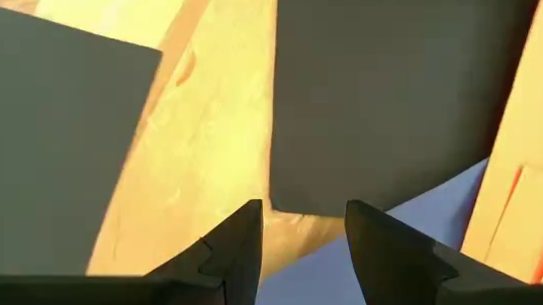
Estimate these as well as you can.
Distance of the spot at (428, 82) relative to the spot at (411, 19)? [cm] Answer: Roughly 3.3 cm.
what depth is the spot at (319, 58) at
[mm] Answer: Looks like 163 mm.
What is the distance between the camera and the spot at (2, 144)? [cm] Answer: The spot at (2, 144) sits about 16.3 cm away.
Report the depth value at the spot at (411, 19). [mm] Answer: Somewhere near 163 mm.
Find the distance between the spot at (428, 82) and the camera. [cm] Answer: Roughly 15.8 cm from the viewpoint.
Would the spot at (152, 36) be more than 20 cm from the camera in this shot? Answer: No.
